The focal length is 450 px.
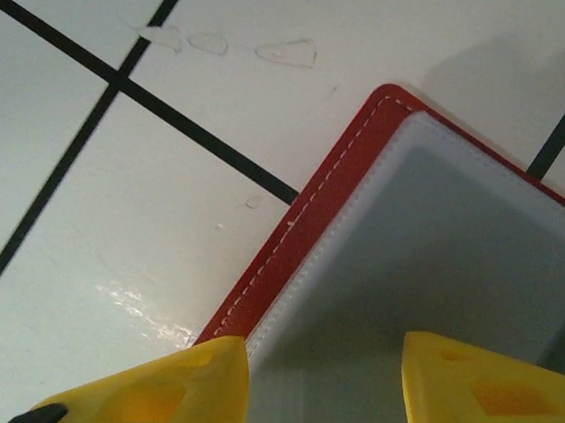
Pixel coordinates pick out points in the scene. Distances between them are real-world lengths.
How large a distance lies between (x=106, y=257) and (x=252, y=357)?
0.04 meters

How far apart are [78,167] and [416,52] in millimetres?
91

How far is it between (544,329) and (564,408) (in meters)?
0.04

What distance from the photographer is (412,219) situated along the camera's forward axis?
0.324 feet

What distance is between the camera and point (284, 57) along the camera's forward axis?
4.29 inches

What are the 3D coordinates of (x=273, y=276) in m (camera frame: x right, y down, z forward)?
(-0.002, 0.016, 0.109)

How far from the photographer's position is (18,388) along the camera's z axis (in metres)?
0.12

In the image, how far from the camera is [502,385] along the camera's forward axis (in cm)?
6.8

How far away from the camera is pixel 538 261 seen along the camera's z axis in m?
0.09

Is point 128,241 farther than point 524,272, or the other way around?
point 128,241

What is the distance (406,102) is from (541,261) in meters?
0.05

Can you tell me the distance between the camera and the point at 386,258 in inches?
3.99

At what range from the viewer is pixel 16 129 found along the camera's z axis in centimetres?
12.2

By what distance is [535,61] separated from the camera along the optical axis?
0.10 metres

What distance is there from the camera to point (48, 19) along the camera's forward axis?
12.1 cm

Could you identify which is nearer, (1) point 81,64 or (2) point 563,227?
(2) point 563,227

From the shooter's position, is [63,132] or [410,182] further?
[63,132]

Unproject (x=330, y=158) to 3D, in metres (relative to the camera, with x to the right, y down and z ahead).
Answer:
(0.012, -0.013, 0.107)

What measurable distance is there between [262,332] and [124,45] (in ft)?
0.27

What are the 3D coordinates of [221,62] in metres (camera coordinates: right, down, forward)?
(-0.015, -0.038, 0.112)

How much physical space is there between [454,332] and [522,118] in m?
0.05
